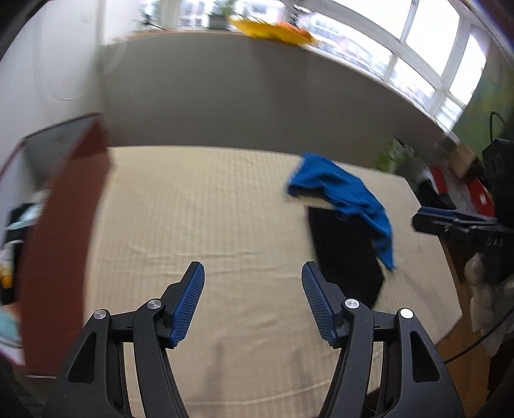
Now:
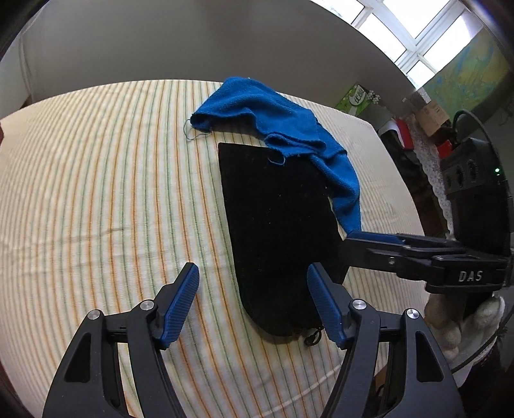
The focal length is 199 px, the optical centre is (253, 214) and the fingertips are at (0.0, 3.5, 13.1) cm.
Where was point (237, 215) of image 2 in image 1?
[322, 253]
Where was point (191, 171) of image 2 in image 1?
[290, 223]
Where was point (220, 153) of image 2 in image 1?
[309, 213]
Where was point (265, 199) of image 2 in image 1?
[336, 241]
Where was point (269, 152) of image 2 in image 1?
[336, 213]
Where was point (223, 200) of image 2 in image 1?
[310, 242]
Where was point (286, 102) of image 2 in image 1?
[343, 173]
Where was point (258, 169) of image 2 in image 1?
[331, 224]
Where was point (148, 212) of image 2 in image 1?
[267, 244]
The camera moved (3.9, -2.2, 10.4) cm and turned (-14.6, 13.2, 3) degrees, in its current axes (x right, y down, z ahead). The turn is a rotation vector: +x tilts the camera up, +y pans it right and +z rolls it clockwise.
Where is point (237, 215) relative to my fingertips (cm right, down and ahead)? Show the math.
Match in image 1: (322, 253)
Lens distortion: too large to triangulate
Depth by eye: about 13.8 cm
Right of the camera = (x - centre x) * depth / focal length = (237 - 253) * 13.8 / 199 = -1.1 cm
Down from the camera = (y - centre y) * depth / focal length = (215 - 214) * 13.8 / 199 = 0.1 cm
From the fingertips = (right, down, depth) - fingertips = (-1.1, 0.1, 13.8) - (0.0, 3.5, 13.1) = (-1.1, -3.4, 0.7) cm
Is that point where the fingertips would close? no
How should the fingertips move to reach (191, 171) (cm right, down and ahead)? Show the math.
Match in image 1: (290, 223)
Lens distortion: too large to triangulate
Depth by eye: about 15.6 cm
Right of the camera: about -5.1 cm
Down from the camera: about -3.5 cm
From the fingertips = (right, down, depth) - fingertips = (-5.1, -3.5, 15.6) - (0.0, 3.5, 13.1) = (-5.1, -7.0, 2.5) cm
Is that point where the fingertips would close? no
